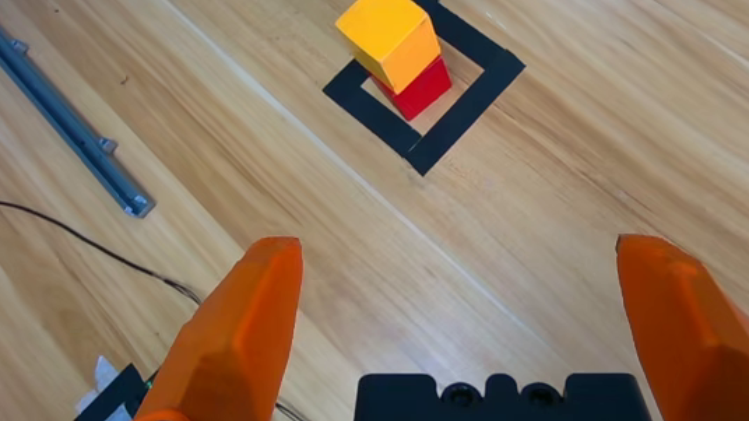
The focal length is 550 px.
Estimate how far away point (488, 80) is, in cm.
36.9
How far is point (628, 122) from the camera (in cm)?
34.6
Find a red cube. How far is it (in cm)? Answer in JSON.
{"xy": [433, 80], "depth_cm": 35.1}
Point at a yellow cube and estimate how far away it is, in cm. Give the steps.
Position in the image: (390, 34)
Edges: (356, 1), (423, 68)
Span in pixels = √((423 − 356)² + (68 − 1)²) = 95 px
True span ≈ 5.3 cm
Depth = focal length × true span / span in pixels = 550 × 5.3 / 95 = 30.7 cm
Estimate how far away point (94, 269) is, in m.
0.392
